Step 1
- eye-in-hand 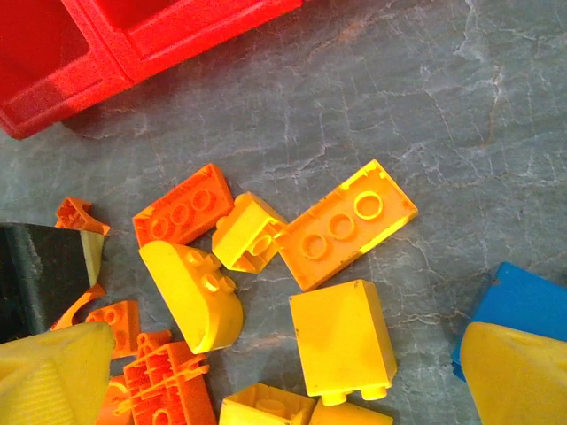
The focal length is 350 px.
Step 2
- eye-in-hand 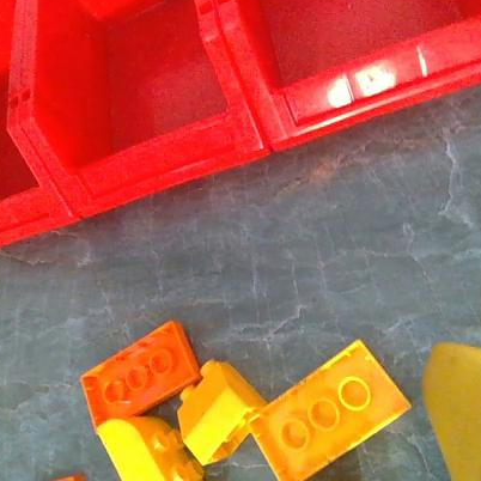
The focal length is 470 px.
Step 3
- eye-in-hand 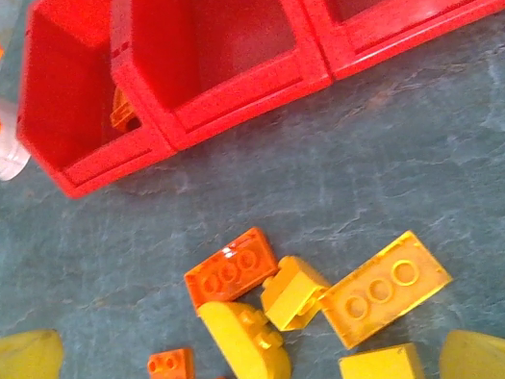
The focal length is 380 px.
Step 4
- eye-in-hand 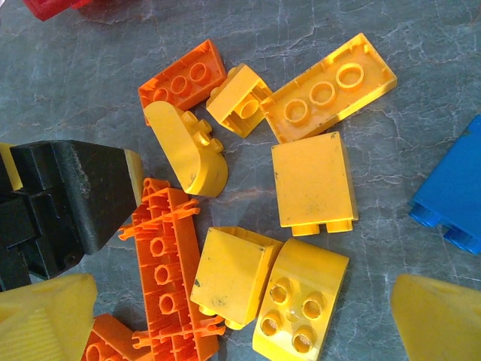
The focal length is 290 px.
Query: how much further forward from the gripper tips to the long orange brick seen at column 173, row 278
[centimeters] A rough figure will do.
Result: 6
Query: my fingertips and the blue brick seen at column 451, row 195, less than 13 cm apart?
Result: yes
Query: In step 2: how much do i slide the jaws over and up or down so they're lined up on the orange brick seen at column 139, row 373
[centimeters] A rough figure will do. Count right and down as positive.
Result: [-3, +12]
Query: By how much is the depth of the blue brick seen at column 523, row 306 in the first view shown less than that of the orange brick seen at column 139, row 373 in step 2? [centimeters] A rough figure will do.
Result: 14
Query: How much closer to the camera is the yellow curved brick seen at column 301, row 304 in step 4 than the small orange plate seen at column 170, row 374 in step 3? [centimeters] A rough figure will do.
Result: 12
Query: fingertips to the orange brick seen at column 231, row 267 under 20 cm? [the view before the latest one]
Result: yes
